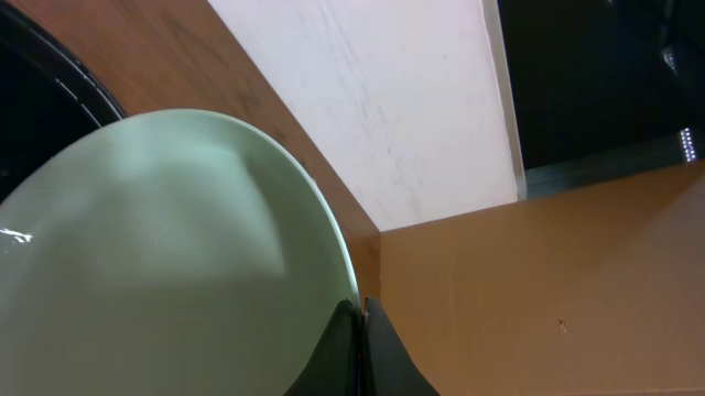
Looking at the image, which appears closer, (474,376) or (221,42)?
(221,42)

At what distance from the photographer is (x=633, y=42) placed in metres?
0.556

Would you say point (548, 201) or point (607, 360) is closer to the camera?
point (607, 360)

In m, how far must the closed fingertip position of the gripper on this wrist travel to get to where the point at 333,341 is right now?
0.026

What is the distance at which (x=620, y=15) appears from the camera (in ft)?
1.722

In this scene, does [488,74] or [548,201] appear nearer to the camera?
[488,74]

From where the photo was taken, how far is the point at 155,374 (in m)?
0.131

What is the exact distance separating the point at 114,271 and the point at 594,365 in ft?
2.514

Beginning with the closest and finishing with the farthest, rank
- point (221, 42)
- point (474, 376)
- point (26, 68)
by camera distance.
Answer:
1. point (26, 68)
2. point (221, 42)
3. point (474, 376)

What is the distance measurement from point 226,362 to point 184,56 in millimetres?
424

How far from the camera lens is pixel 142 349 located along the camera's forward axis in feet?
0.437

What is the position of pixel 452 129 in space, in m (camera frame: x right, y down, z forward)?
(0.202, -0.132, 0.700)

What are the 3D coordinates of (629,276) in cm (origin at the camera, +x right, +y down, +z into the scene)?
(53.9, 15.4, 68.0)

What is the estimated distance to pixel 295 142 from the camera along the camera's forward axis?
659 mm

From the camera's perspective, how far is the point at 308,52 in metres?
0.573

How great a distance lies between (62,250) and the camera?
0.136 meters

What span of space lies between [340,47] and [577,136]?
20.00 inches

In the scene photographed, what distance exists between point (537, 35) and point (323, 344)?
0.628 meters

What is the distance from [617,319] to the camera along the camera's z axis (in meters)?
0.650

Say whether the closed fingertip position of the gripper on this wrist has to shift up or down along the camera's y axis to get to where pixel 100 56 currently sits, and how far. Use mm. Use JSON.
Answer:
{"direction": "up", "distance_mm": 168}

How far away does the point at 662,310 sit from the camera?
631 millimetres

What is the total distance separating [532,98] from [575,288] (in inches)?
15.21

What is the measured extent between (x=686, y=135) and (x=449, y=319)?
0.604 metres

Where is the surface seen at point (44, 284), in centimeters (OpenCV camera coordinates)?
(-11.7, 3.4, 13.6)

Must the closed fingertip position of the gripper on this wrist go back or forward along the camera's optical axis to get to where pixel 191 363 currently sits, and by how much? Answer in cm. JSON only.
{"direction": "forward", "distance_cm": 3.4}

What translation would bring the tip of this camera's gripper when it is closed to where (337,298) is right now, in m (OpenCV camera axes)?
(-0.004, -0.002, 0.019)

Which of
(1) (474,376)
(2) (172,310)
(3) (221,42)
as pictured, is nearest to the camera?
(2) (172,310)
